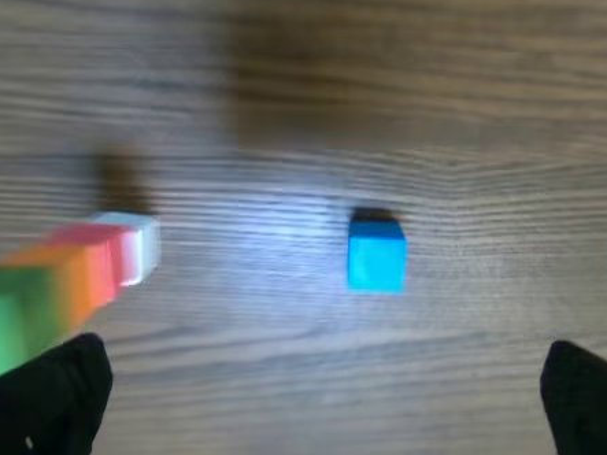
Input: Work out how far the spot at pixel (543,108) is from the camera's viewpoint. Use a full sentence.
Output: From the viewpoint of this photo, the spot at pixel (543,108) is 21 centimeters away.
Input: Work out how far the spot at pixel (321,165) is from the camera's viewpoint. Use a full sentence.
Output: From the viewpoint of this photo, the spot at pixel (321,165) is 22 centimeters away.
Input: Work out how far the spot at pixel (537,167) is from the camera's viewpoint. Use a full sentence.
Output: From the viewpoint of this photo, the spot at pixel (537,167) is 21 centimeters away.
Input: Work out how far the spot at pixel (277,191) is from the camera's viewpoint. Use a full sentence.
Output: From the viewpoint of this photo, the spot at pixel (277,191) is 22 centimeters away.
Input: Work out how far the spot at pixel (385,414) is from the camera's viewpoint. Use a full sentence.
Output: From the viewpoint of this photo, the spot at pixel (385,414) is 26 centimeters away.
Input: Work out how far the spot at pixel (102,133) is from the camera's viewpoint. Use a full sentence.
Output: From the viewpoint of this photo, the spot at pixel (102,133) is 22 centimeters away.
